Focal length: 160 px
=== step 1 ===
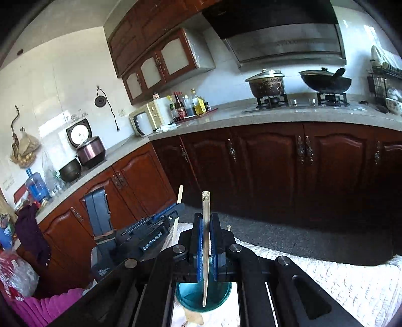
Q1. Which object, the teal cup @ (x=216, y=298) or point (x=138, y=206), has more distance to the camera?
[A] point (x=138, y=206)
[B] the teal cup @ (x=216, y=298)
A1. [A]

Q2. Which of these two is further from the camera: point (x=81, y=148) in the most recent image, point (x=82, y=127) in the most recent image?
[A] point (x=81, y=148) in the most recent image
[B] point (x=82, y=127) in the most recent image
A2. [B]

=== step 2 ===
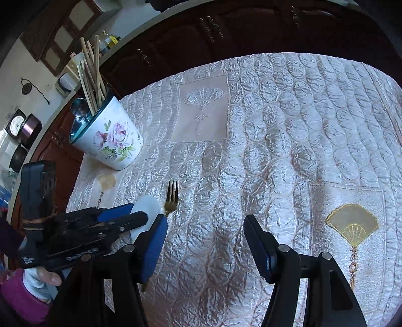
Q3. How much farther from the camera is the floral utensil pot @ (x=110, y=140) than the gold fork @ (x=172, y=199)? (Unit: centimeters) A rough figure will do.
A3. 3 cm

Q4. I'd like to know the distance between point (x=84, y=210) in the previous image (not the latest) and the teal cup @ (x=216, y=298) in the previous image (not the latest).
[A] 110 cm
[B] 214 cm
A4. [A]

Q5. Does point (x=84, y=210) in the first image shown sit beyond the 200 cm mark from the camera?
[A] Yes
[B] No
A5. [B]

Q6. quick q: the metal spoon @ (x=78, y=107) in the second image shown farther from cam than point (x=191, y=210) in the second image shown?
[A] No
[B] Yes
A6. [B]

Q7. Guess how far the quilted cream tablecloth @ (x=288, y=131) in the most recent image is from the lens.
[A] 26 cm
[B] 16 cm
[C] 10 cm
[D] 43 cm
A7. [B]

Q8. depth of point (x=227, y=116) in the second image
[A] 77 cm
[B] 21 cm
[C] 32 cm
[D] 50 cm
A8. [B]

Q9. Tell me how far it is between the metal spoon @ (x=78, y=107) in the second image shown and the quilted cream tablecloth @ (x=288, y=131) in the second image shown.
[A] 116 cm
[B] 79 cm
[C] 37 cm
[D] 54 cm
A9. [C]

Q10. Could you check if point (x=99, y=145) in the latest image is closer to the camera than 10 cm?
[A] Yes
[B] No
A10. [B]

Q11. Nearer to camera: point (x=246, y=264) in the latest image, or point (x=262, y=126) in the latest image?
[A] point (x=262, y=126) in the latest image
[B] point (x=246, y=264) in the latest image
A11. [B]

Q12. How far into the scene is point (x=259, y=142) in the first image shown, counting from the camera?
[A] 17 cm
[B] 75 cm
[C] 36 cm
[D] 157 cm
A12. [B]

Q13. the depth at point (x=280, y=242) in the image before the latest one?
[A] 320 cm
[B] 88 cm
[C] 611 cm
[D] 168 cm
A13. [B]

